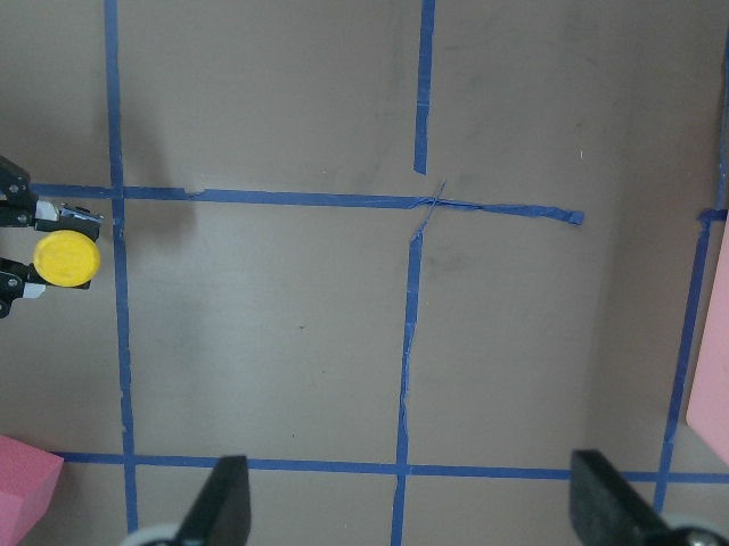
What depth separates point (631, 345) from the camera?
45.5cm

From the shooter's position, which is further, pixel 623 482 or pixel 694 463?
pixel 694 463

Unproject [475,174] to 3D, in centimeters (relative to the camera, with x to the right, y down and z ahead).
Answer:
(8.9, -8.1, 42.8)

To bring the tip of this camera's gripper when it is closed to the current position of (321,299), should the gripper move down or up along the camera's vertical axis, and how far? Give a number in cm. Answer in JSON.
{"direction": "up", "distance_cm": 3.7}

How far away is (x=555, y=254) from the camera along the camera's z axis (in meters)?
0.440

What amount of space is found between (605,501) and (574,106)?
0.366 meters

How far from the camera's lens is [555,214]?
0.434 meters

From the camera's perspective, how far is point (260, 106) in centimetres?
41.7

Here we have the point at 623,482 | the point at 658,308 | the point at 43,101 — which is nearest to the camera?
the point at 623,482

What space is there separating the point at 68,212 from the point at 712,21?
0.502 metres

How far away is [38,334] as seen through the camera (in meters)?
0.452

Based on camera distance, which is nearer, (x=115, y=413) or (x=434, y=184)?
(x=434, y=184)

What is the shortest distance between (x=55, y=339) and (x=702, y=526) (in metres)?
0.608

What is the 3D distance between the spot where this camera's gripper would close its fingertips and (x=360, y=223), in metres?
0.292

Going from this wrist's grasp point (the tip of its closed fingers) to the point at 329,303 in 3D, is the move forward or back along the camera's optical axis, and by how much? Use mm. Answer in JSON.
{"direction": "forward", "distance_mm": 286}

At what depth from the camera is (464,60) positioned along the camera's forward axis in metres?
0.412

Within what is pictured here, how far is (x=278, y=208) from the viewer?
43.2 cm

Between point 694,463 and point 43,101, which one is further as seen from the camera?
point 694,463

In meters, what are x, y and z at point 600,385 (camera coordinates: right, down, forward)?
(0.205, 0.097, 0.462)

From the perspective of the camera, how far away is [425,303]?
44.7 centimetres

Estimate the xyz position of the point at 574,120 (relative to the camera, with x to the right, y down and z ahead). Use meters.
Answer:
(0.166, -0.123, 0.420)

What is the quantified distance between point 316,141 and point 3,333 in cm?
31.4

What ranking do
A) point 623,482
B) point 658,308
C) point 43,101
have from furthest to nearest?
1. point 658,308
2. point 43,101
3. point 623,482

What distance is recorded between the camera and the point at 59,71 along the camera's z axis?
0.411 meters

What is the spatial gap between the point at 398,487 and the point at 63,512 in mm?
308

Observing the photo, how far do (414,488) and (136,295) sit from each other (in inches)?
11.71

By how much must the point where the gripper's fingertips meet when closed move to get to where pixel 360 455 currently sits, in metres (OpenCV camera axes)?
(-0.017, 0.104, 0.312)
